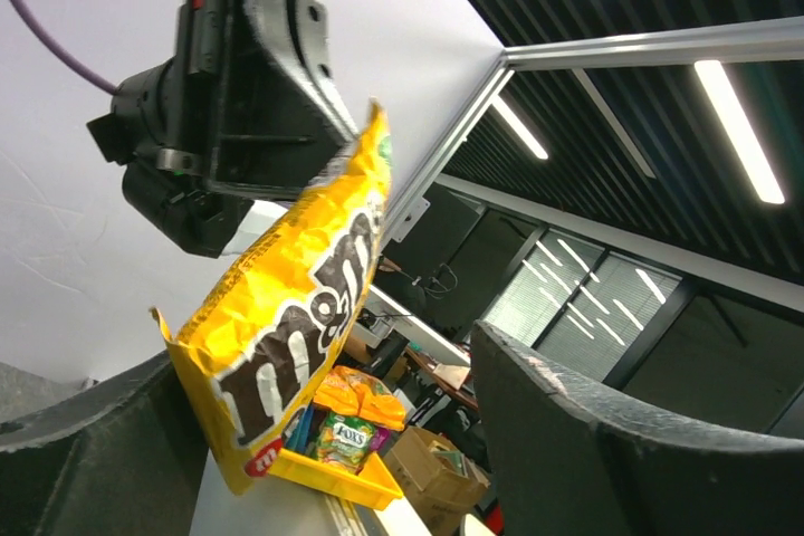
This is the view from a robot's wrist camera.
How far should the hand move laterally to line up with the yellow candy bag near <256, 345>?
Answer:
1.9 cm to the left
